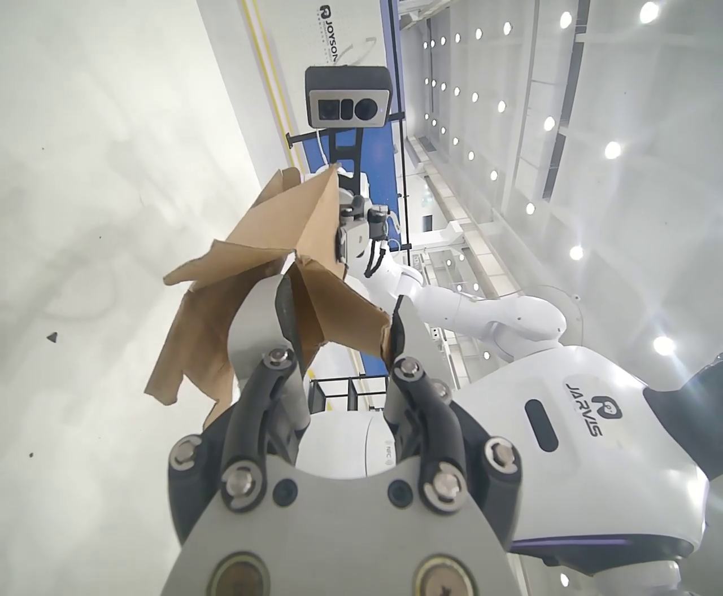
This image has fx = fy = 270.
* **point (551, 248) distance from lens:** 4.58 m
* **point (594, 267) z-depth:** 3.85 m
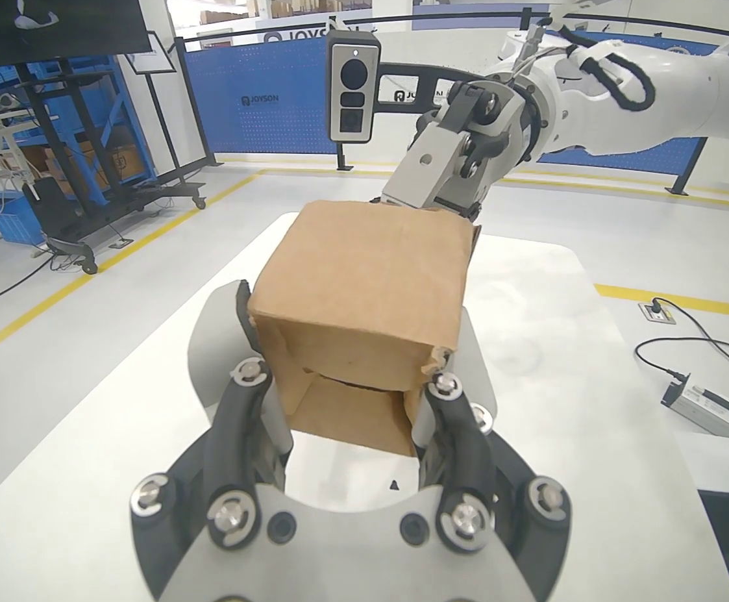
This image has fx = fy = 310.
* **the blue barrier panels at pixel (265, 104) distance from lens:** 2.84 m
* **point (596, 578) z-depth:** 0.20 m
